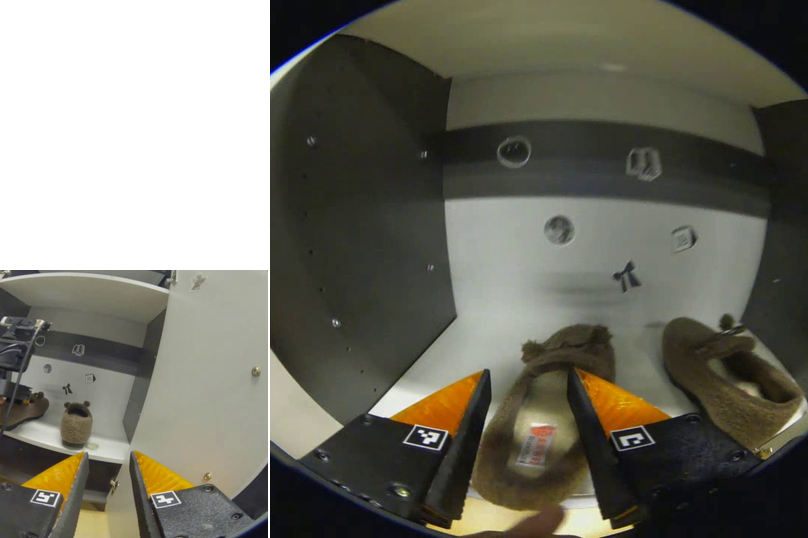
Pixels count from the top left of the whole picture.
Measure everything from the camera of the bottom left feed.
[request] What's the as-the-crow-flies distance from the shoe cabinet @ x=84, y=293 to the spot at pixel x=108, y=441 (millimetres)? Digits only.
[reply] 500
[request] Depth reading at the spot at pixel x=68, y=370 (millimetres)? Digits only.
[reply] 531
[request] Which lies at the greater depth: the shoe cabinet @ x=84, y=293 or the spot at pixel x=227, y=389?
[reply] shoe cabinet @ x=84, y=293
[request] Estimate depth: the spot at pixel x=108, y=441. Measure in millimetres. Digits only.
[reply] 423
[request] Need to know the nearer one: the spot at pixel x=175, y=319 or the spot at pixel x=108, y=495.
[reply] spot at pixel x=175, y=319
